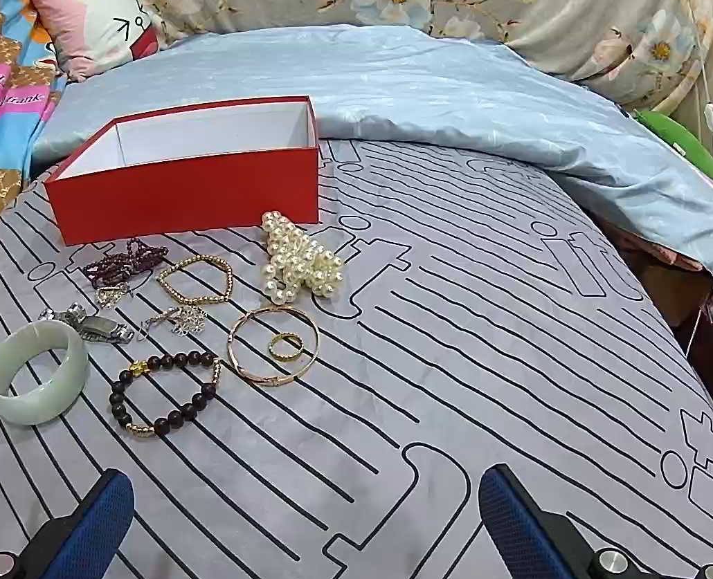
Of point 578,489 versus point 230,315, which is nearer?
point 578,489

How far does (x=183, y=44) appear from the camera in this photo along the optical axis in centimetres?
98.7

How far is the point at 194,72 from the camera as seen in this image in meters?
0.697

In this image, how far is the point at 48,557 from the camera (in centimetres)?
5.5

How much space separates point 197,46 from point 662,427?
1.185m

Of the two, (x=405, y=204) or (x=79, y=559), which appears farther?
(x=405, y=204)

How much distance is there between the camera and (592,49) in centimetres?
96.9

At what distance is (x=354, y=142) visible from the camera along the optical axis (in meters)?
0.504

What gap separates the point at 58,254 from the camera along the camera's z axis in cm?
30.7

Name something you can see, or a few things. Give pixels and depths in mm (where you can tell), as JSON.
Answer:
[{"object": "gold bangle", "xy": [274, 345]}, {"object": "purple bead strand", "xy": [124, 263]}, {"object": "pale green bangle", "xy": [38, 373]}, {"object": "dark bead bracelet", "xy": [165, 392]}, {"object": "open red box", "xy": [194, 194], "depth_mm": 311}, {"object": "light blue blanket", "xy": [443, 90], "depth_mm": 647}]

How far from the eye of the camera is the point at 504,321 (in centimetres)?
27.4

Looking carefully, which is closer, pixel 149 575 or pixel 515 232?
pixel 149 575

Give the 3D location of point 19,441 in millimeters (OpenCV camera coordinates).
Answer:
(-188, 79, 174)

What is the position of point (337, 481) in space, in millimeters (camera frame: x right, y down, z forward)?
(-7, 87, 182)

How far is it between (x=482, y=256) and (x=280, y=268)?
0.511 feet

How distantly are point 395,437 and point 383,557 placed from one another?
0.204 ft

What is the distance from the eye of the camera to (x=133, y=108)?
52.8cm

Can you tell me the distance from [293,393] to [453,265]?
16.0cm
